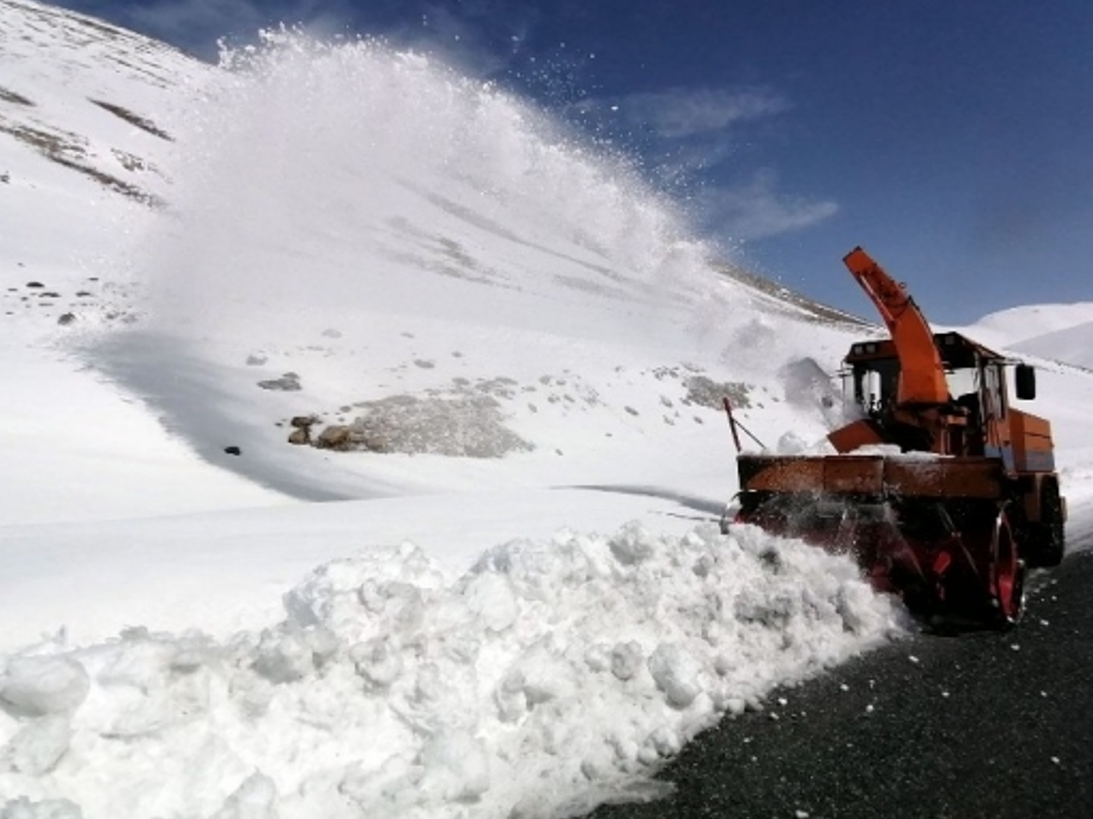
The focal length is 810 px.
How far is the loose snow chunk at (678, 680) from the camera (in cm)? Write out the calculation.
Endpoints: (675, 644), (675, 708)
Real size ≈ 36.0 cm
Apparent size = 708 - 644 = 64 px
Distance from the camera = focal length · real size / apparent size = 810 · 36.0 / 64 = 455.6 cm
